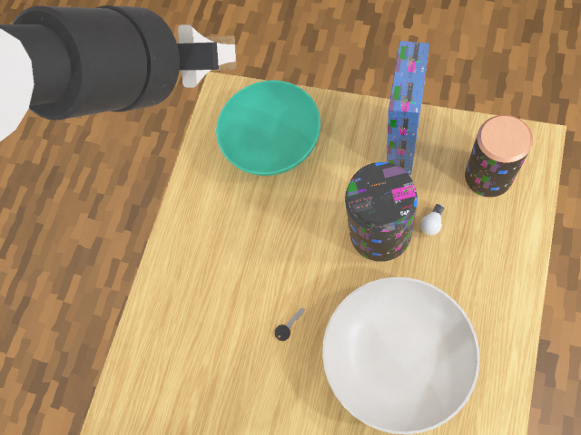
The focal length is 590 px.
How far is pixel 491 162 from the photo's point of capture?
731mm

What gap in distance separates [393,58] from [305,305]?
1.40 meters

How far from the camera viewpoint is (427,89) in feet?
6.36

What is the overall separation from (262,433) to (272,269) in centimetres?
21.9

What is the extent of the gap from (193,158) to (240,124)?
89 millimetres

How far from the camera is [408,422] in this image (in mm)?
718

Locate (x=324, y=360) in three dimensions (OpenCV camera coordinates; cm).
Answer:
(4.3, 17.9, 74.0)

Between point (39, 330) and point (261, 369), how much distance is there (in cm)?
128.9

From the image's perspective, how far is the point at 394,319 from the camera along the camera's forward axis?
78.4cm

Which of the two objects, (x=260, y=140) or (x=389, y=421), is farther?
(x=260, y=140)

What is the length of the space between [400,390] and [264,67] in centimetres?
151.7

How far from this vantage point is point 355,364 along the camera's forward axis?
76.8 centimetres

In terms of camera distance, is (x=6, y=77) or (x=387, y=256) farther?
(x=387, y=256)

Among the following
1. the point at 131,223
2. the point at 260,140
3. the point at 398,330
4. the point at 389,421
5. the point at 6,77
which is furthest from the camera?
the point at 131,223

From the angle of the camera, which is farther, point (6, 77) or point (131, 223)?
point (131, 223)

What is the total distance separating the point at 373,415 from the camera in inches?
28.62

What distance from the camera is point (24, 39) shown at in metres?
0.34

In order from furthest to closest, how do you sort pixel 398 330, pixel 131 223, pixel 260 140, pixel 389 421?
1. pixel 131 223
2. pixel 260 140
3. pixel 398 330
4. pixel 389 421

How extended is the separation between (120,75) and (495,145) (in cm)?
49.5

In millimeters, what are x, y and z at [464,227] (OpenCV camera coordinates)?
(241, 14, 819)

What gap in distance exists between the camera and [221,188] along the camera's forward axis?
89.1 centimetres

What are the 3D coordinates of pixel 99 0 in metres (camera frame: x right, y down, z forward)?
(-0.734, -0.835, 2.265)

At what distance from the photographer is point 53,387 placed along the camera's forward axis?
176.6 centimetres
